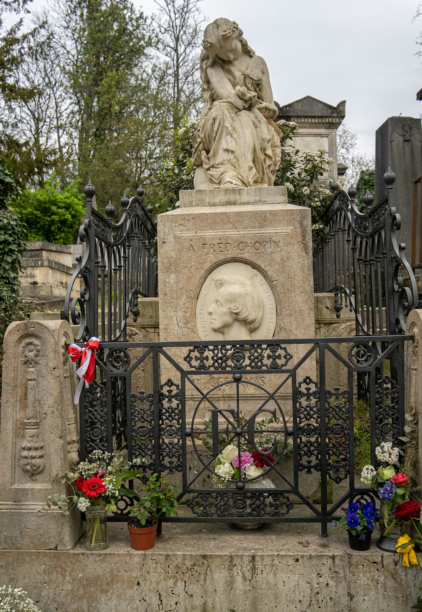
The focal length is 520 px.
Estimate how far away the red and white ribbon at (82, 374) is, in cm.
299.6
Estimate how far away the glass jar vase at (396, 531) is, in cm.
288.1
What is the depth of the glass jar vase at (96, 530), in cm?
293.4
